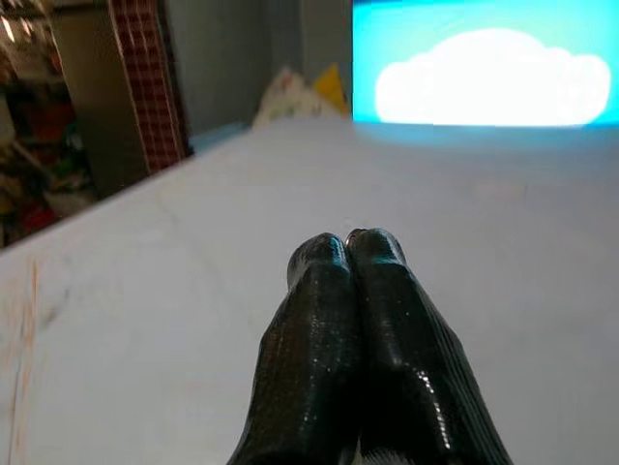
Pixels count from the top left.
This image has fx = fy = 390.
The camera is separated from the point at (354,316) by 65 mm.
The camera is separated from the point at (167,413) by 160 mm.
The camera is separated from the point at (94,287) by 251 mm.
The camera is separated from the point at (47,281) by 260 mm.
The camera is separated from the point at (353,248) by 92 mm.
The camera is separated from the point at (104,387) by 174 mm.
